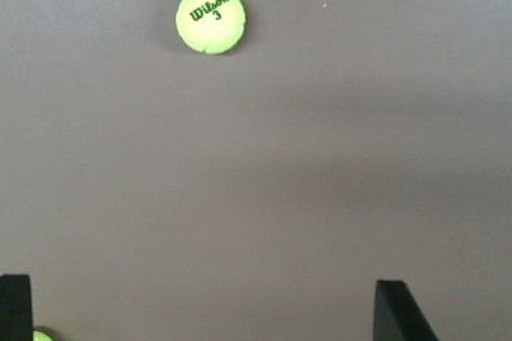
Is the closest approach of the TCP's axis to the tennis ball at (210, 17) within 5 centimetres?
no
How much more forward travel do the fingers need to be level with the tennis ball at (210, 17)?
Estimated 41.0 centimetres.
